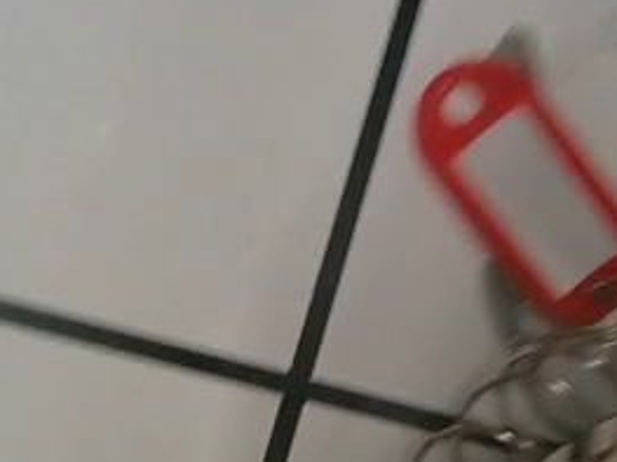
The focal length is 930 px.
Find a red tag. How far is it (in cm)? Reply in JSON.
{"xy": [500, 151], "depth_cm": 15.4}
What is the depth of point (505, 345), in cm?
15.9
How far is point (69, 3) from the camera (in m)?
0.14
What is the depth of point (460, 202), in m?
0.15
